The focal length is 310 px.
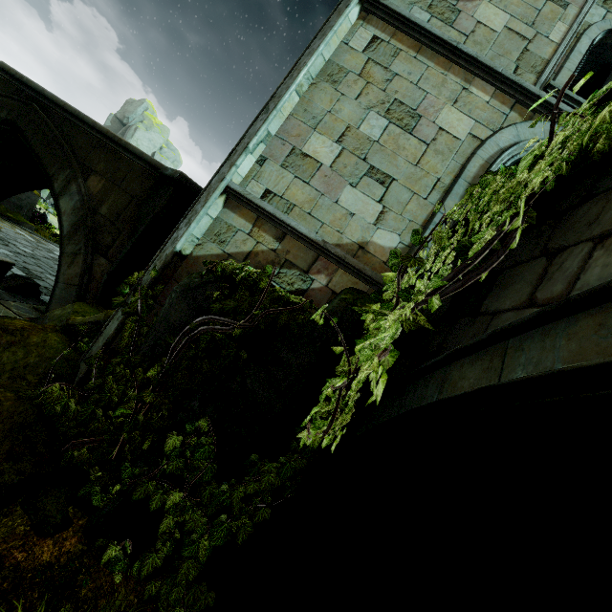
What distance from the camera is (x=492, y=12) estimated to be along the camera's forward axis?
6133mm

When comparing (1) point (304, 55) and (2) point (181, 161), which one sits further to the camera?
(2) point (181, 161)

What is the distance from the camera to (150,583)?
11.4 feet

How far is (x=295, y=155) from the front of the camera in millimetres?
5516

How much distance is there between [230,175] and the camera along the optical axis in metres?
5.25

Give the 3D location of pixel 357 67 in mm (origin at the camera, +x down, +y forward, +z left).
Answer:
(-4456, 5715, -955)

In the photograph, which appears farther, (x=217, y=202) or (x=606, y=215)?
(x=217, y=202)

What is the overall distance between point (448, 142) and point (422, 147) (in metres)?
0.51

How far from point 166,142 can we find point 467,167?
5163cm

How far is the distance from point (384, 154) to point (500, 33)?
365 centimetres

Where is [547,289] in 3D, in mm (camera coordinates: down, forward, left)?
(-96, 1761, -1389)

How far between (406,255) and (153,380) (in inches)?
142

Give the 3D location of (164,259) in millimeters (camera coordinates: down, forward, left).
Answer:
(-764, 5043, 2324)

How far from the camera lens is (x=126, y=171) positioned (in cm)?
799

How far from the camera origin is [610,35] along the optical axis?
6.26 meters

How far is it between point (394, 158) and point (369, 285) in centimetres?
239

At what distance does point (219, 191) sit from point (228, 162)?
75cm

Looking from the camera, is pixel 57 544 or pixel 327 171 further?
pixel 327 171

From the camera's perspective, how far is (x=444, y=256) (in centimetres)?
294

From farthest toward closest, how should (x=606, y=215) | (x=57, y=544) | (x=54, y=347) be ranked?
(x=54, y=347) > (x=57, y=544) > (x=606, y=215)

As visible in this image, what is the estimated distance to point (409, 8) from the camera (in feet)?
20.1

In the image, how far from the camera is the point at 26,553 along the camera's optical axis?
316cm

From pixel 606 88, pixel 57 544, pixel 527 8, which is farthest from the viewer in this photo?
pixel 527 8
